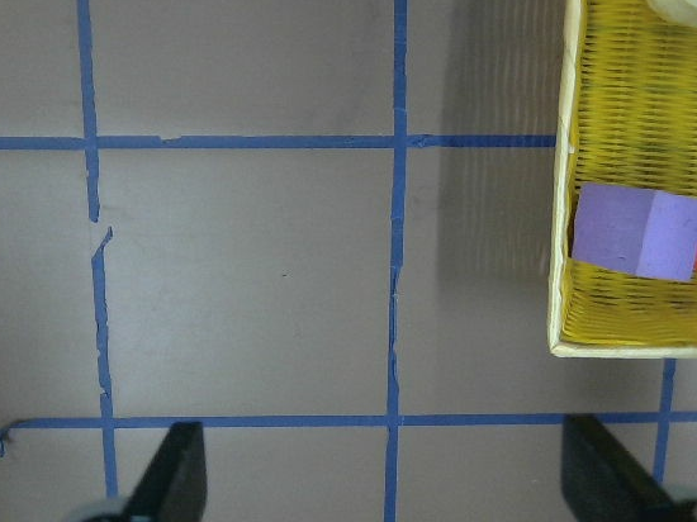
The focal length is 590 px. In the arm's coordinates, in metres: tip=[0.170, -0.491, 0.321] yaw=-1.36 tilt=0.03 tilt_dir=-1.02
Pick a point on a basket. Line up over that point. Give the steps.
Basket: pixel (650, 85)
Going straight down, the gripper lands at: (344, 254)
Error right in the picture ≈ 0.239 m
Error up in the picture ≈ 0.127 m
Picture right, in the arm's axes = (cos(yaw), sin(yaw)) = (cos(-1.36), sin(-1.36)) = (0.209, -0.978)
Picture up, in the arm's axes = (-sin(yaw), cos(yaw)) = (0.978, 0.209)
Move = error right * picture right + error up * picture up = 0.239 * (0.209, -0.978) + 0.127 * (0.978, 0.209) = (0.174, -0.207) m
Target = tip + move = (0.170, -0.491) + (0.174, -0.207) = (0.344, -0.698) m
Distance to move = sqrt(0.174^2 + (-0.207)^2) = 0.270 m
Lined up to begin with (within 0.02 m)? 0.270 >= 0.02, so no
